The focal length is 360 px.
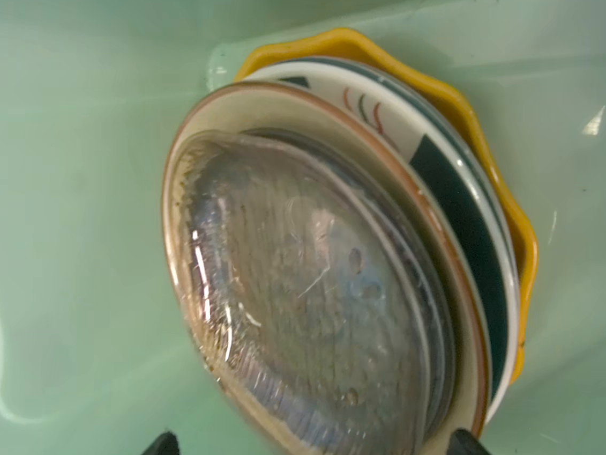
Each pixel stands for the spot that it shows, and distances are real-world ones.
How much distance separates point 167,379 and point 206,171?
14.4cm

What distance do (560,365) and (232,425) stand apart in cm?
16.8

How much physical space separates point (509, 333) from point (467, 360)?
1.6 centimetres

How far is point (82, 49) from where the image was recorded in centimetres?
17.2

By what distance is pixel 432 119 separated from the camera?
0.354 feet

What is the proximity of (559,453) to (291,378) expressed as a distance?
0.125 m

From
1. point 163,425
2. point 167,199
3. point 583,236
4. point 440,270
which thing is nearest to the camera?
point 440,270

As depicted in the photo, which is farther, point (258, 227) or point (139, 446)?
point (139, 446)

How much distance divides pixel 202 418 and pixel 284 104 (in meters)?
0.178

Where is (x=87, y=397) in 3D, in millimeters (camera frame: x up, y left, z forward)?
(-94, 128, 207)

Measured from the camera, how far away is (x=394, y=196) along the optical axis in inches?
4.44

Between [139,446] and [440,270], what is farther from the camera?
[139,446]

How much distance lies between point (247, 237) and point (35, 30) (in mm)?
120

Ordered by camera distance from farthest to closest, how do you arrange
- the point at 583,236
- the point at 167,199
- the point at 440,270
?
the point at 167,199
the point at 583,236
the point at 440,270

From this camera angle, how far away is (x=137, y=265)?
0.223 m

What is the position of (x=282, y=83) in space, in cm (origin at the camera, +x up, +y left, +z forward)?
(4.6, 0.7, 12.6)

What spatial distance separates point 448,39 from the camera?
14.2cm

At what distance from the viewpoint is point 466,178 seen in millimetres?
104

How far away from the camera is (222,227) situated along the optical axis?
17.3 cm

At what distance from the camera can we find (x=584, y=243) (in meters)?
0.133

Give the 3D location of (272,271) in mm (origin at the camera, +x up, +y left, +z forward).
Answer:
(-19, 13, 160)

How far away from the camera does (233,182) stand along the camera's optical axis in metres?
0.156
